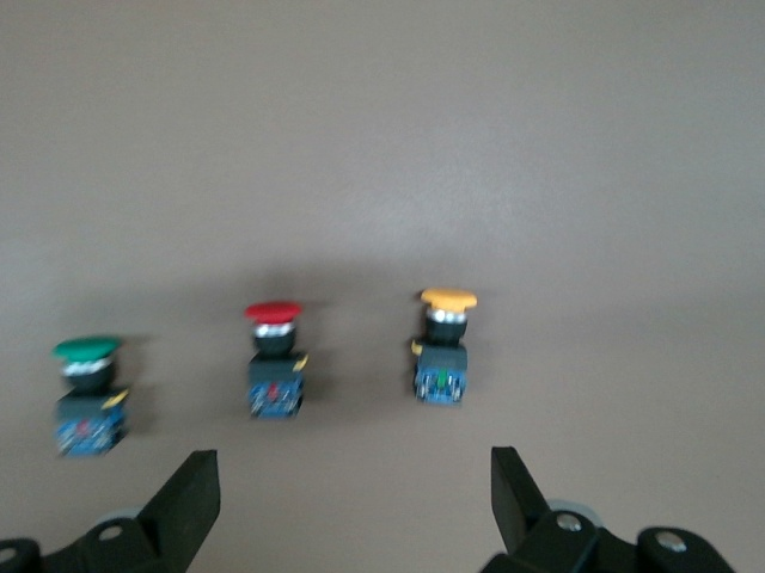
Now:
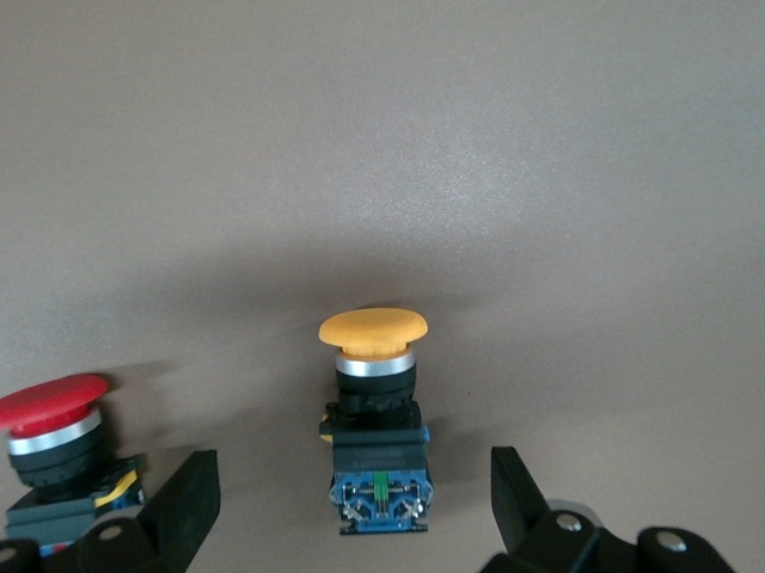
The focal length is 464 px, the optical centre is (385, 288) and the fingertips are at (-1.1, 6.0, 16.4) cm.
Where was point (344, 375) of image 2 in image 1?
[430, 319]
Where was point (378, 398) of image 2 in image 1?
[446, 333]
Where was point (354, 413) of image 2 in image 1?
[432, 339]
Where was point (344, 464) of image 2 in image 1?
[426, 363]
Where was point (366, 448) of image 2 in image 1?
[438, 356]
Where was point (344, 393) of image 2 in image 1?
[429, 328]
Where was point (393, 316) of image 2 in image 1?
[460, 293]
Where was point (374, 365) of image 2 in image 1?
[447, 316]
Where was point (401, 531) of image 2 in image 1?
[447, 404]
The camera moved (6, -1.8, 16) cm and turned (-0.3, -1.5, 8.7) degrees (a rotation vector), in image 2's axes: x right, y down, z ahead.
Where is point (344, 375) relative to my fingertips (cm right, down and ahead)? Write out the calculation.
Match in image 1: (430, 319)
Lens distortion: small
Without the rotation = (430, 319) rotated by (0.3, 1.5, -8.7) degrees = (446, 309)
Shift in x = 446 - 344 = 102 px
Pixels from centre = 446 - 385 = 61 px
Depth = (focal length · move right - pixels from centre · move ahead) / shift = (464 · 6 - 61 · 16) / 102 = (2784 - 976) / 102 = 1808 / 102 = 17.7 cm
Right of the camera = (x - centre x) · depth / focal length = (344 - 385) · 17.7 / 464 = -1.6 cm
Down from the camera = (y - centre y) · depth / focal length = (375 - 288) · 17.7 / 464 = 3.3 cm
Offset = (right, down, depth) - fingertips = (-1.6, 3.3, 17.7) - (-1.1, 6.0, 16.4) = (-0.5, -2.7, 1.3) cm
Between the fingers? no
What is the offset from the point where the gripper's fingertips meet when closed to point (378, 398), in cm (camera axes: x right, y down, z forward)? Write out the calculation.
Match in image 1: (446, 333)
Lens distortion: small
Without the rotation = (446, 333) rotated by (0.3, 1.5, -8.7) degrees = (464, 320)
Shift in x = 464 - 378 = 86 px
Pixels from centre = 464 - 385 = 79 px
Depth = (focal length · move right - pixels from centre · move ahead) / shift = (464 · 6 - 79 · 16) / 86 = (2784 - 1264) / 86 = 1520 / 86 = 17.7 cm
Right of the camera = (x - centre x) · depth / focal length = (378 - 385) · 17.7 / 464 = -0.3 cm
Down from the camera = (y - centre y) · depth / focal length = (398 - 288) · 17.7 / 464 = 4.2 cm
Offset = (right, down, depth) - fingertips = (-0.3, 4.2, 17.7) - (-1.1, 6.0, 16.4) = (0.8, -1.8, 1.3) cm
Between the fingers? no
